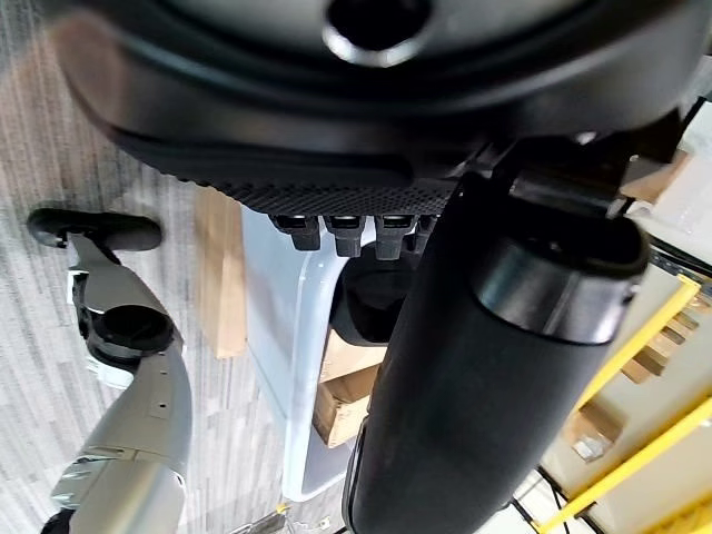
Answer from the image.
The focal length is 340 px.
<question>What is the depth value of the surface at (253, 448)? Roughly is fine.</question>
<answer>Its depth is about 119 centimetres.</answer>
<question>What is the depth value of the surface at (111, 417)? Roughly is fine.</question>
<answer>Its depth is about 31 centimetres.</answer>
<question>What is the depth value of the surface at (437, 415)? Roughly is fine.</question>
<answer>Its depth is about 6 centimetres.</answer>
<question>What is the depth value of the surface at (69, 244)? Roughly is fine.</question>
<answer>Its depth is about 50 centimetres.</answer>
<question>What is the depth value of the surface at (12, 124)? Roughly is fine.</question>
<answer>Its depth is about 44 centimetres.</answer>
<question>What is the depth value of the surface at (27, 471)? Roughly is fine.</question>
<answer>Its depth is about 76 centimetres.</answer>
